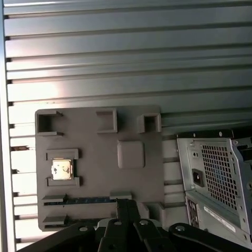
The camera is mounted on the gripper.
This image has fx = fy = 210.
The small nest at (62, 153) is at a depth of 34.1 centimetres.
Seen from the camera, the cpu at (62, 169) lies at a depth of 33.6 centimetres.
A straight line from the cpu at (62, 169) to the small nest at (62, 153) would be 2.7 centimetres long.
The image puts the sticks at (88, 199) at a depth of 34.2 centimetres.
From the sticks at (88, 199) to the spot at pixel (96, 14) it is 32.8 centimetres.
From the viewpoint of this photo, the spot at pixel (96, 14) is 37.5 centimetres away.
